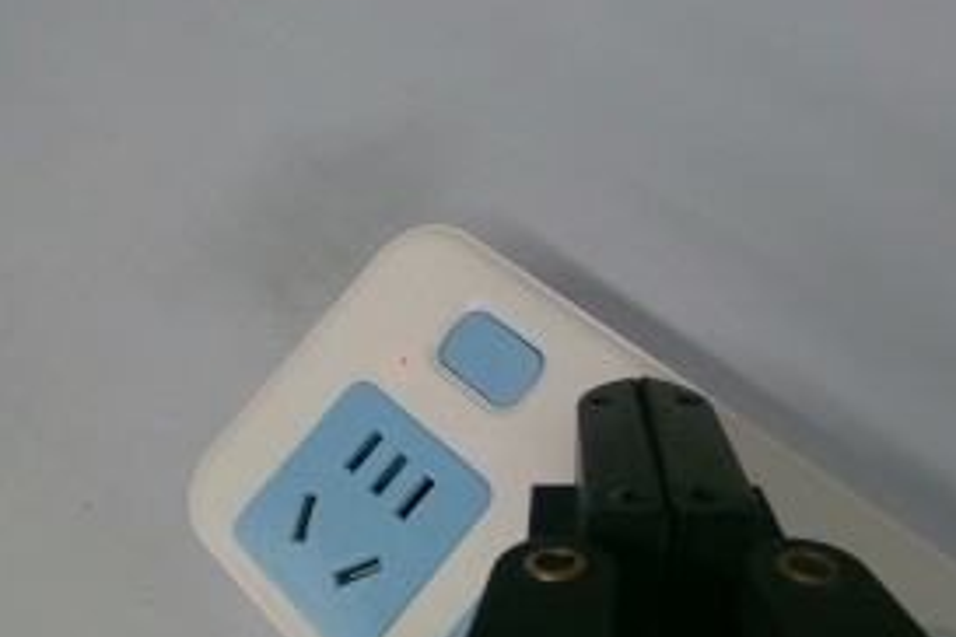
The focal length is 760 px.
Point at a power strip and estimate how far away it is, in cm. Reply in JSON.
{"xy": [365, 477], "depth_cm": 12.3}
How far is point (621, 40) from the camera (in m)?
0.174
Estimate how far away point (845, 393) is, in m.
0.137
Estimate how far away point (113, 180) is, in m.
0.204
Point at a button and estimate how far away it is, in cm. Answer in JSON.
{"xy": [492, 358], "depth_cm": 12.5}
